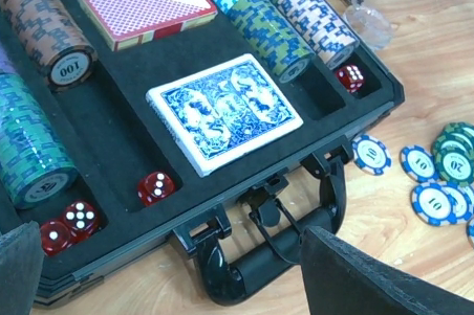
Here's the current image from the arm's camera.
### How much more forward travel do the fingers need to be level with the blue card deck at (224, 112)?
141 millimeters.

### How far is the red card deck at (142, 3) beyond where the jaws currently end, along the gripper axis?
220 millimeters.

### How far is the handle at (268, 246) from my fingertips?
167 millimeters.

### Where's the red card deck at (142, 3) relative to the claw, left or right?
Left.

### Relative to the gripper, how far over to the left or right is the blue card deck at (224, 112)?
Right: 34 millimeters.

